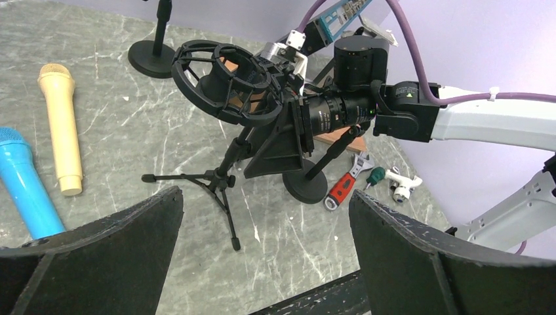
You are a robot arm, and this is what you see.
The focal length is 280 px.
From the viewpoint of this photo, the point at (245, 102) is twenty-two centimetres away.
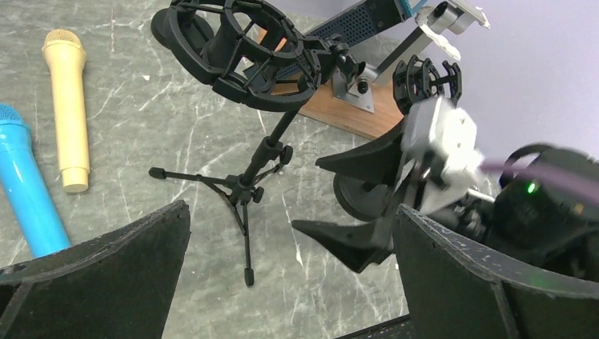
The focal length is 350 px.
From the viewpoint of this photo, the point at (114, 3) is fifty-nine centimetres away.
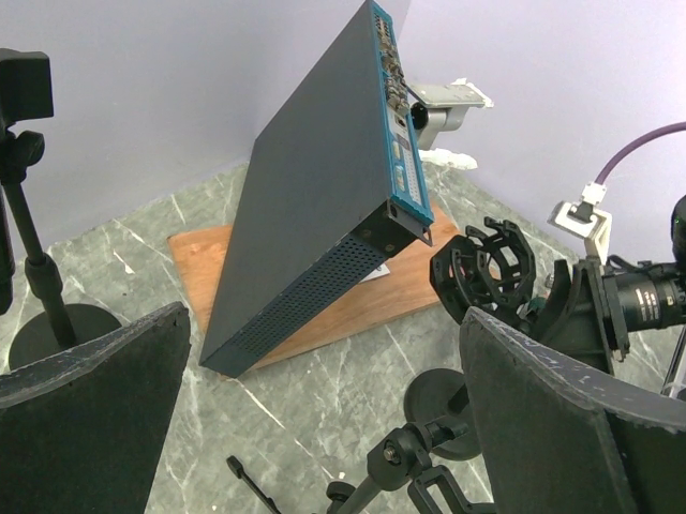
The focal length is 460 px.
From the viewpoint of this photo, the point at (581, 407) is seven centimetres away.
